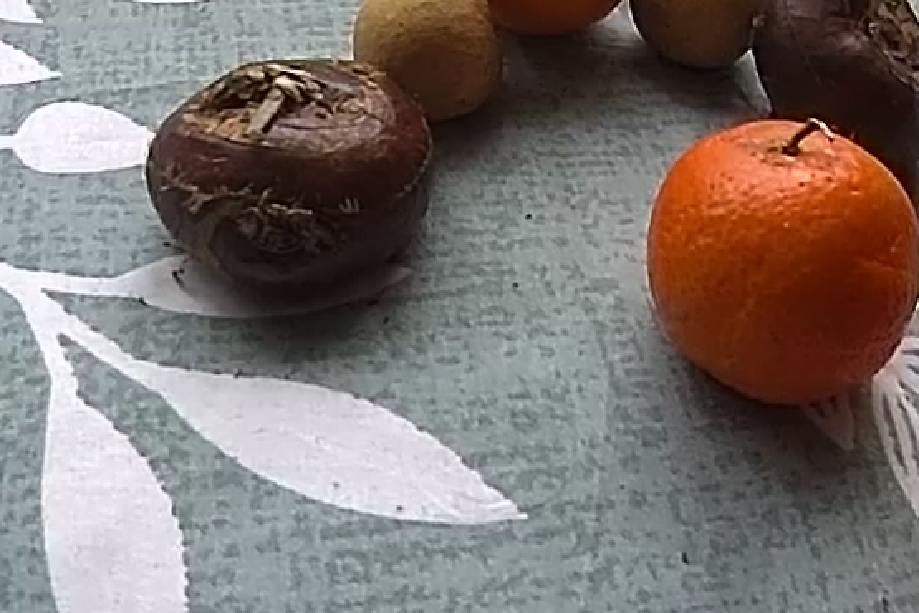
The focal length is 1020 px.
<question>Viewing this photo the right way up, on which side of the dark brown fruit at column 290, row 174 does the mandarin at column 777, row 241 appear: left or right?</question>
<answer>Right.</answer>
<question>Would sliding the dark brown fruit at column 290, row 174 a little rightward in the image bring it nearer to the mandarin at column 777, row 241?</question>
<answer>Yes.</answer>
